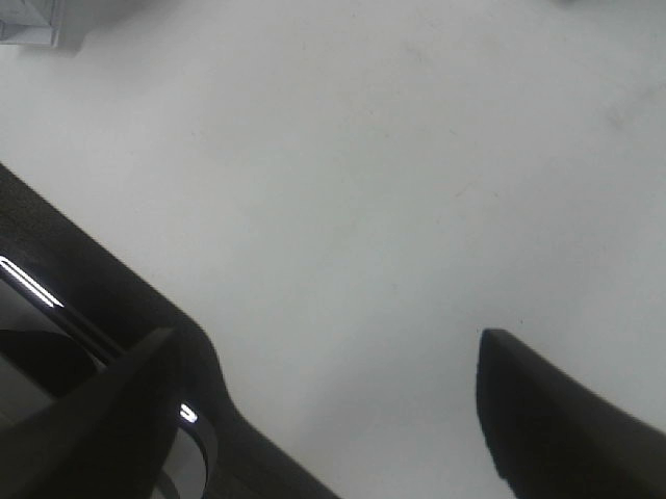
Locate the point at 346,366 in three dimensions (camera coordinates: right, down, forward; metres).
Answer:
(0.007, 0.081, 0.309)

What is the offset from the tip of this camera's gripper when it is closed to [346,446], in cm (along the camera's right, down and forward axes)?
(0.7, 9.4, 18.1)

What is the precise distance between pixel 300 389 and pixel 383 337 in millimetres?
58

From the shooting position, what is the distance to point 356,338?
0.31m

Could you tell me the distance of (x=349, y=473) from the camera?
29.9 cm

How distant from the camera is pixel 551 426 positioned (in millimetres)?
90

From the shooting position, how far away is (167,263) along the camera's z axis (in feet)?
1.03

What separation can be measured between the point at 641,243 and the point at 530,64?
13.8 centimetres

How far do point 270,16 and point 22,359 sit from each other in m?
0.46

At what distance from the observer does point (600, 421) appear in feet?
0.27

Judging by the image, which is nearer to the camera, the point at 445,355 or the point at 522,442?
the point at 522,442

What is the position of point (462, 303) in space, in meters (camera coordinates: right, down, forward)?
(0.080, 0.046, 0.321)

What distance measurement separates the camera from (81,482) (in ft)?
0.23

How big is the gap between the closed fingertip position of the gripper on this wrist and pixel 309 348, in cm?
19.4

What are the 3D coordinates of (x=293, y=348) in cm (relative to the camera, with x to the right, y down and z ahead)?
(-2.3, 7.1, 30.9)

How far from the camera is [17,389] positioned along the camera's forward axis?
50.5cm

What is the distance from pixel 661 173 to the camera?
34.8cm

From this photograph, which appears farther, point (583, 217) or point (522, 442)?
point (583, 217)

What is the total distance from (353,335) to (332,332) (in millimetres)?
13

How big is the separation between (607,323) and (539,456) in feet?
0.88

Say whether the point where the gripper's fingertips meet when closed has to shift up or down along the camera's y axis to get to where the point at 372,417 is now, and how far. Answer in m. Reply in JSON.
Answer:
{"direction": "down", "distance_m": 0.078}

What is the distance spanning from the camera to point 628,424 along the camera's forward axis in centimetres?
8.1

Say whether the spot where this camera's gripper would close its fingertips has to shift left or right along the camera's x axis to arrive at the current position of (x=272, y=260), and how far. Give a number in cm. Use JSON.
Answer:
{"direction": "left", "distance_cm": 3.8}

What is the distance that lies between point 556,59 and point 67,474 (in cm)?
37.5
